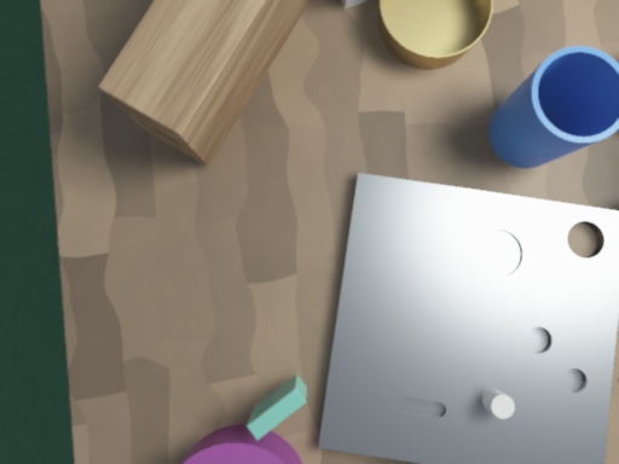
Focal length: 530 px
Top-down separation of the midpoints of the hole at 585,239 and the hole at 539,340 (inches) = 3.5
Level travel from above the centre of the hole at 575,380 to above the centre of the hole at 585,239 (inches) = 4.3
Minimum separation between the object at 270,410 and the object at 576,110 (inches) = 9.5
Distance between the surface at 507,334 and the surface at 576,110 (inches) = 7.1
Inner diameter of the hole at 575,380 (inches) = 0.7
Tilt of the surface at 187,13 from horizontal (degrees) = 0
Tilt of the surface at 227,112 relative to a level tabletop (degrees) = 90
